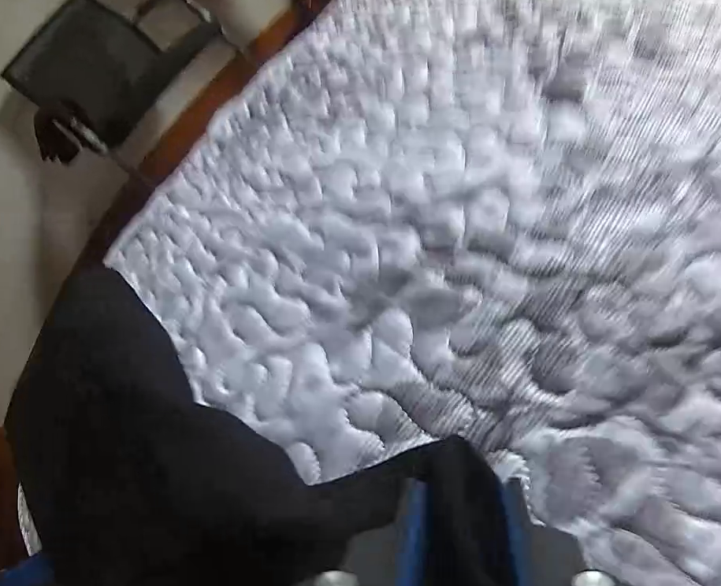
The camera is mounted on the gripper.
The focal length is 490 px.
**Question:** Range to the point at (53,268)? Report lengths in feet. Leave out the unit.
**Answer:** 6.1

**Question:** Out of the point at (59,256) and the point at (148,101), which one is the farther away?
**Answer:** point at (59,256)

**Question:** distance from the point at (53,268) to the point at (148,101)? Report lengths in feet. Leave out the unit.
**Answer:** 3.1

**Question:** Depth of the point at (592,277) from the viewer? Report lengths in feet. Leave out the unit.
**Answer:** 0.5

**Question:** Distance of the point at (154,101) from the lens? Report lengths in feet. Leave out the unit.
**Answer:** 4.6

**Question:** How far is it from the point at (592,277) over to the point at (59,256)? Report lengths in feet. Leave out the unit.
**Answer:** 7.3

**Question:** Find the depth of the point at (284,299). Report lengths in feet. Leave out the unit.
**Answer:** 0.8

